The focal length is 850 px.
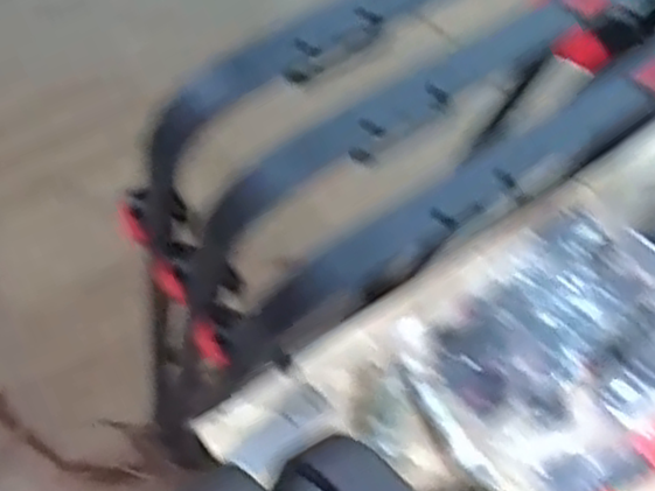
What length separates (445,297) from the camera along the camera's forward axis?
0.782 metres

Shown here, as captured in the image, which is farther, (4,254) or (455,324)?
(4,254)

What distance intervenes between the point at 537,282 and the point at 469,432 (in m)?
0.155

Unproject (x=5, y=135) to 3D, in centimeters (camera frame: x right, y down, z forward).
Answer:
(-62.9, -21.4, 163.0)

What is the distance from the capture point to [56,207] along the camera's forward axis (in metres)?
1.565

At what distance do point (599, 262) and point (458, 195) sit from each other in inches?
15.39

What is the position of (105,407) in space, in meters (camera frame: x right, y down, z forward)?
(-0.393, 0.287, 1.493)

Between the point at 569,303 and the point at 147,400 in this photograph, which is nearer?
the point at 569,303

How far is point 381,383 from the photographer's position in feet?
2.401

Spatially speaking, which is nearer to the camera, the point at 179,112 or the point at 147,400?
the point at 179,112

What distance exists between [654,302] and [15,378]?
1.130m

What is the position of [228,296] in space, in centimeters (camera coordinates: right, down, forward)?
(-7.4, 3.8, 62.9)

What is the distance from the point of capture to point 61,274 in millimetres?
1507

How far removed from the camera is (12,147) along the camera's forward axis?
5.391 ft

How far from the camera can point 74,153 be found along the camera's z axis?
1.640 metres

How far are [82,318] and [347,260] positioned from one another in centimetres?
112.5

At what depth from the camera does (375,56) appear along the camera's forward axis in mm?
555

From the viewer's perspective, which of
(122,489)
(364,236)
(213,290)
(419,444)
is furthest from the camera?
(122,489)

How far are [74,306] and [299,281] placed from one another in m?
1.109

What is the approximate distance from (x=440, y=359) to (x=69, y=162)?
1132mm

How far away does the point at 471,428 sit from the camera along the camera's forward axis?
0.747 m

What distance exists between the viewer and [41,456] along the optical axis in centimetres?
147.3

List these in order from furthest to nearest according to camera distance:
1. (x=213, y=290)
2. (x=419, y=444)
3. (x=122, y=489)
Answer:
(x=122, y=489) > (x=419, y=444) > (x=213, y=290)
